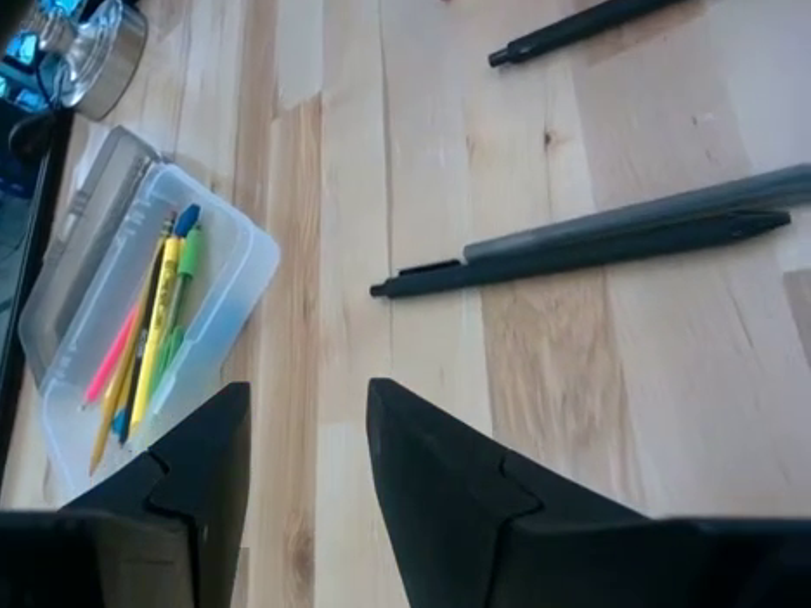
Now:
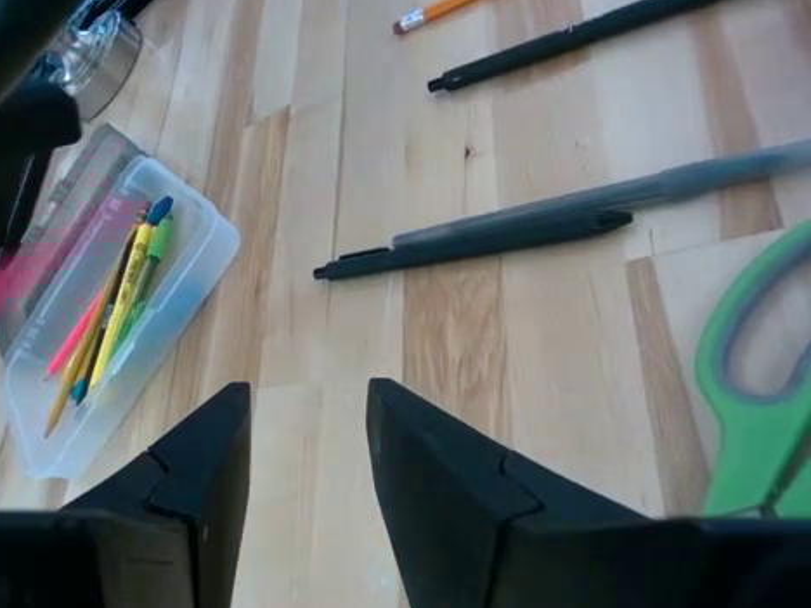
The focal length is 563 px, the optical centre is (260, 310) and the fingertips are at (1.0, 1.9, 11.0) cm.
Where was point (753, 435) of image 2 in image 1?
out of view
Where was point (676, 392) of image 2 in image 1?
out of view
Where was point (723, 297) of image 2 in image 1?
out of view
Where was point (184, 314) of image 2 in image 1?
[225, 340]
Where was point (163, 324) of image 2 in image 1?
[204, 355]
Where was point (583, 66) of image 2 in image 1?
[695, 22]
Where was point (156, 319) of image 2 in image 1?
[196, 350]
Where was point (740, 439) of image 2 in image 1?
out of view
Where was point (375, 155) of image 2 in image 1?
[429, 146]
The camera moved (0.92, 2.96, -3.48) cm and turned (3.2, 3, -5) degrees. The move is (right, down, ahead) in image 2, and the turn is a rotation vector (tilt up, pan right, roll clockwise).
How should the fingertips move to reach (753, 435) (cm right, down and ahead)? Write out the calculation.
Same point in image 1: out of view, so can't triangulate
Estimated depth: about 15.7 cm
Right of the camera: about 13.9 cm
Down from the camera: about 3.5 cm
Offset = (right, down, depth) - fingertips = (13.9, 3.5, 15.7) - (1.0, 1.9, 11.0) = (12.9, 1.6, 4.7) cm
Between the fingers? no
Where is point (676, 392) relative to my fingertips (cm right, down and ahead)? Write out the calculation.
Same point in image 1: out of view, so can't triangulate
Estimated depth: about 17.9 cm
Right of the camera: about 13.4 cm
Down from the camera: about 2.6 cm
Offset = (right, down, depth) - fingertips = (13.4, 2.6, 17.9) - (1.0, 1.9, 11.0) = (12.4, 0.7, 6.9) cm
Between the fingers? no
